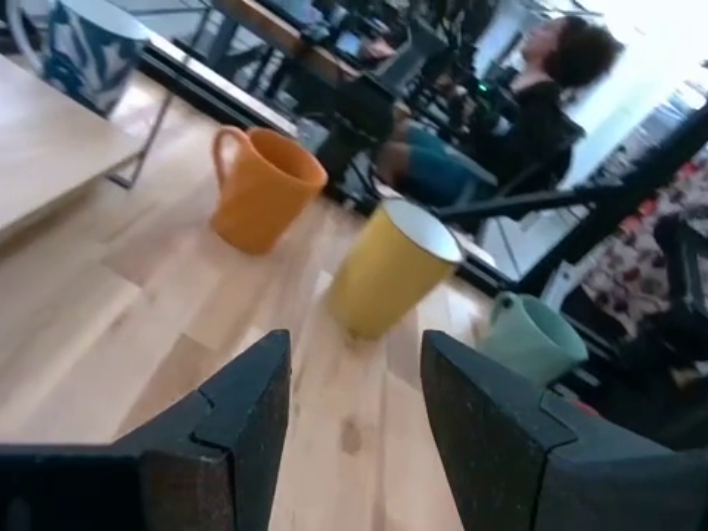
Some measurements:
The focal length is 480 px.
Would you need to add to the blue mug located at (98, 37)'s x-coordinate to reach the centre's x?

yes

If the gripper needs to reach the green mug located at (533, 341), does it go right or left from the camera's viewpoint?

right

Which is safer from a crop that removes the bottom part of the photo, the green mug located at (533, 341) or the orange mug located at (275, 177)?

the orange mug

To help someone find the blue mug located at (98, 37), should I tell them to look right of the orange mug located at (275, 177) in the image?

no

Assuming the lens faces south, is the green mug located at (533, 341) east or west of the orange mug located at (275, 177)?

west

